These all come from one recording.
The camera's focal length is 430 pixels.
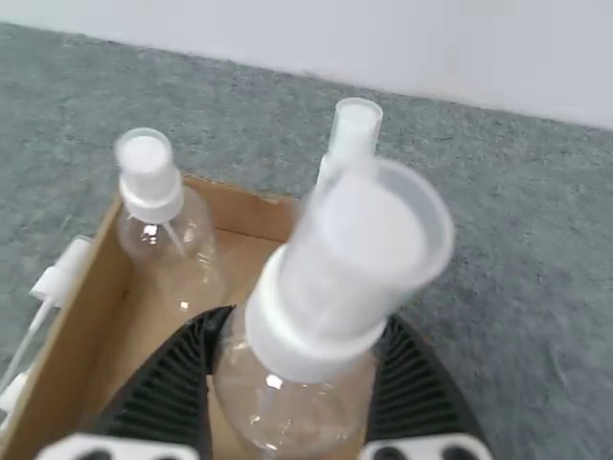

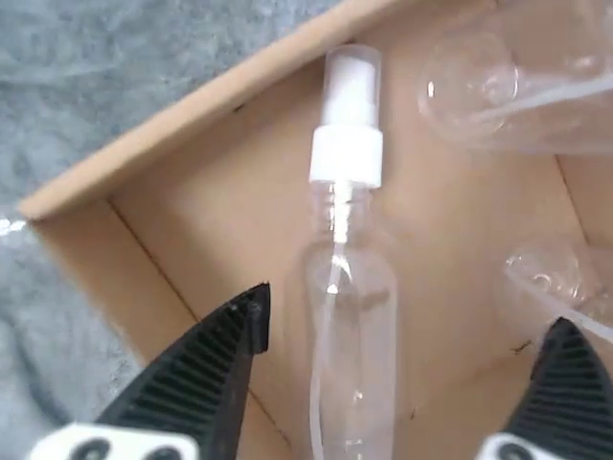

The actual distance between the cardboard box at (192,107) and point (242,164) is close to 53 mm.
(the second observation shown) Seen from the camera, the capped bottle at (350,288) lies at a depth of 169 mm.
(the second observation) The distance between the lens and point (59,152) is 144 mm.
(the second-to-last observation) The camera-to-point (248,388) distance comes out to 106 mm.
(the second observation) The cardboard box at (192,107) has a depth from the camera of 106 mm.
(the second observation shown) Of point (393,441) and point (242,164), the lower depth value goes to point (242,164).
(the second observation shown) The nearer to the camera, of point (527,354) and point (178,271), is point (178,271).
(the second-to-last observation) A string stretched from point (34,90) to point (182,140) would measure 163 mm.
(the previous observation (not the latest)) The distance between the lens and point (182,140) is 432 mm.
